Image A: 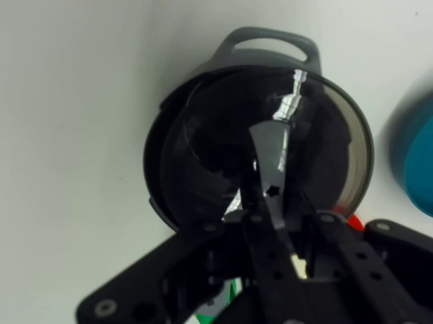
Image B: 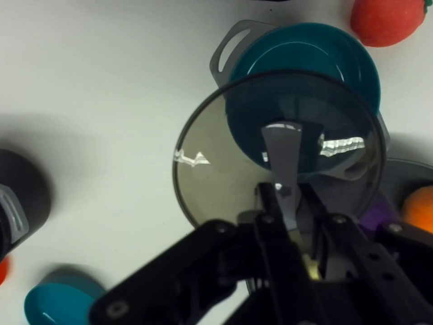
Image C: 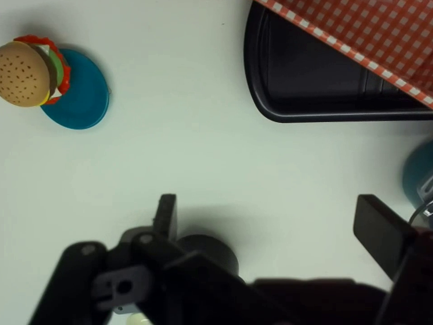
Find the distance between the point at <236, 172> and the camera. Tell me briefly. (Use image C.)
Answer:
Close to 442 millimetres.
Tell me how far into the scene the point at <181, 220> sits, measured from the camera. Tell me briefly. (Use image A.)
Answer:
Somewhere near 193 millimetres.
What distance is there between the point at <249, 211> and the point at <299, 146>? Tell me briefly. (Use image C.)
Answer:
About 117 millimetres.
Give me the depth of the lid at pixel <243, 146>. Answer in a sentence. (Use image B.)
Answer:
It's about 183 millimetres away.
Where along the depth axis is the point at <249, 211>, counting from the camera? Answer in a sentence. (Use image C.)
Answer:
The camera is 467 millimetres from the point at <249, 211>.
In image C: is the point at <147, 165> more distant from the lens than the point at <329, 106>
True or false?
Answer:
True
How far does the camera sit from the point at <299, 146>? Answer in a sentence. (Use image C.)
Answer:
That's 419 millimetres.
